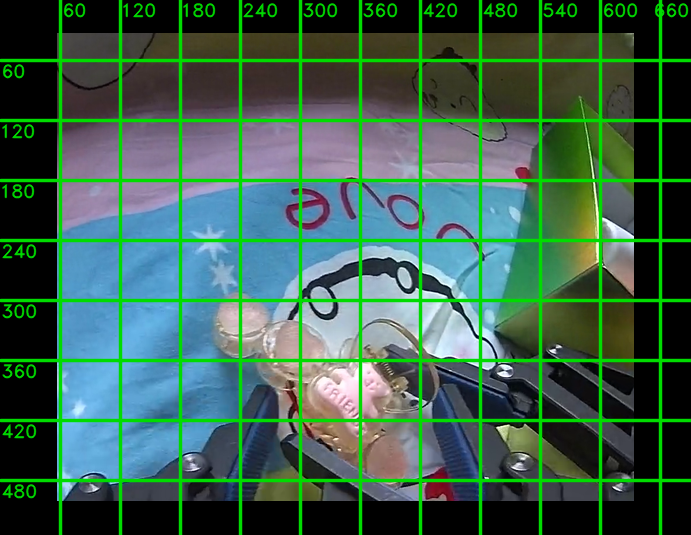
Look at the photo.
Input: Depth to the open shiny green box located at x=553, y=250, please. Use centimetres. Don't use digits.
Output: Sixteen centimetres
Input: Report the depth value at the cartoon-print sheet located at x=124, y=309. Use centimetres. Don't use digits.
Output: Twelve centimetres
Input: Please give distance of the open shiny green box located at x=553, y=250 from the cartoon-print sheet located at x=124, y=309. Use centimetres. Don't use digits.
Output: Nineteen centimetres
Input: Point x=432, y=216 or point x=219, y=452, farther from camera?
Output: Point x=432, y=216
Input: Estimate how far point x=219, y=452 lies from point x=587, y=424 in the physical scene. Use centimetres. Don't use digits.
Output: Eleven centimetres
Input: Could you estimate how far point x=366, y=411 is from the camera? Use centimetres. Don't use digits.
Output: Ten centimetres
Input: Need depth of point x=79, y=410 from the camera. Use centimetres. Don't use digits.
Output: Nine centimetres
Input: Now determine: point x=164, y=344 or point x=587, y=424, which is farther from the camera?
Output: Point x=164, y=344
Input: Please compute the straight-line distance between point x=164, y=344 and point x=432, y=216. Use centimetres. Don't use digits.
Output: Fifteen centimetres
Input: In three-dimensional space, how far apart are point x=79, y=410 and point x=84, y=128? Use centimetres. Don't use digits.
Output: Fifteen centimetres
